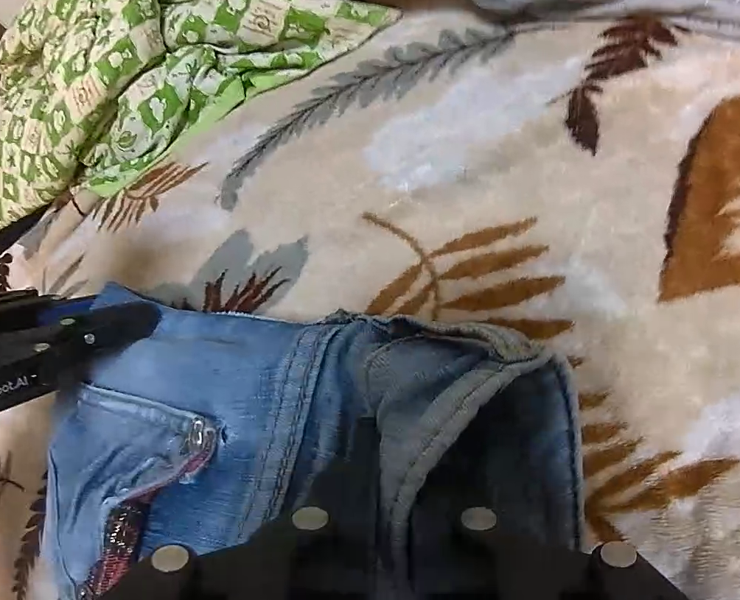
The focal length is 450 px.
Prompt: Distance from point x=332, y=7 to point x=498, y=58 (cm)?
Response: 15.4 cm

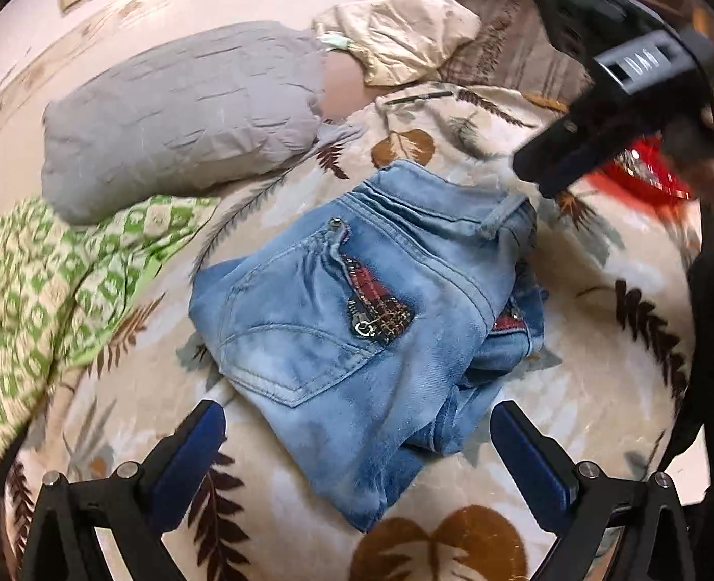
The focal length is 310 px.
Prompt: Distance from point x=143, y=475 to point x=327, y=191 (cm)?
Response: 38.0 cm

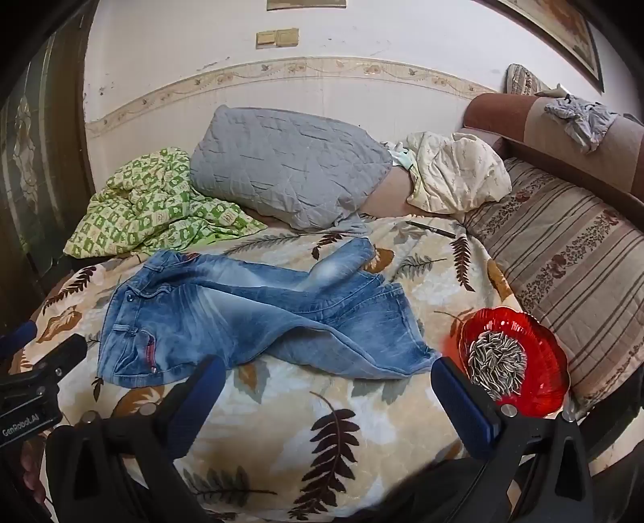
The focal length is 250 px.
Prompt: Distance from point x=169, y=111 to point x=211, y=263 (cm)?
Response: 91.6 cm

